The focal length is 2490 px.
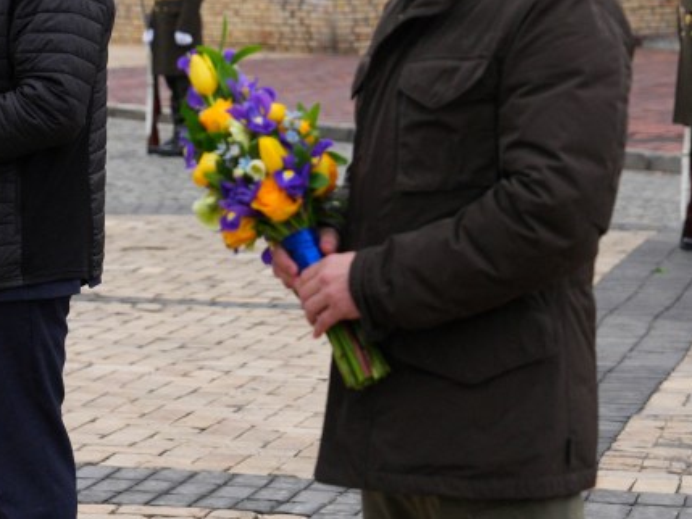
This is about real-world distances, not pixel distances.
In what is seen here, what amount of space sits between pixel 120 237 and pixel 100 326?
314 centimetres

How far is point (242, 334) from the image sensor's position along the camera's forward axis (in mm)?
10366

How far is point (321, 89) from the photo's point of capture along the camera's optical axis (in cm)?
2358

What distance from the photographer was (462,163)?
369cm

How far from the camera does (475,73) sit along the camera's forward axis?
3629 mm

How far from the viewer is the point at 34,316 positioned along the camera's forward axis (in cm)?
503

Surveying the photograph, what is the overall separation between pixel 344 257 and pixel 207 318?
7113 millimetres

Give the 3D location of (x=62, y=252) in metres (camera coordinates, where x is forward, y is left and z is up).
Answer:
(5.03, 0.58, 0.01)

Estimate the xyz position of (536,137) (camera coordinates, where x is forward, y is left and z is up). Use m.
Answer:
(3.58, -0.27, 0.17)

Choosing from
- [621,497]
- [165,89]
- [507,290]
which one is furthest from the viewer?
[165,89]

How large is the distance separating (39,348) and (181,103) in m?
1.06

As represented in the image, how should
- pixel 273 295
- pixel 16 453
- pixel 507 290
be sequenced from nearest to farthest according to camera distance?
pixel 507 290
pixel 16 453
pixel 273 295

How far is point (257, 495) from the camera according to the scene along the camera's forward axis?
7.23m

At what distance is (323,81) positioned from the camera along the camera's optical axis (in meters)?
24.5

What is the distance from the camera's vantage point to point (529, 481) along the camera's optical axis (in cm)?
370

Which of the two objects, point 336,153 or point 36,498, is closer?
point 336,153

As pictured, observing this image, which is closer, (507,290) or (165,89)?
(507,290)

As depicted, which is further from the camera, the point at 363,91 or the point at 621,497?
the point at 621,497

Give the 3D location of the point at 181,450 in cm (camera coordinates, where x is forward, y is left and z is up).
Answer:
(791, 52, -61)

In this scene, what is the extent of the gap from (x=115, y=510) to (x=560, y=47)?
3.71m

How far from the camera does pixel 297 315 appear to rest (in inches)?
431

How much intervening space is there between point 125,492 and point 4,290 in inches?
93.9

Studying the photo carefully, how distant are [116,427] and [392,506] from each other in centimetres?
450
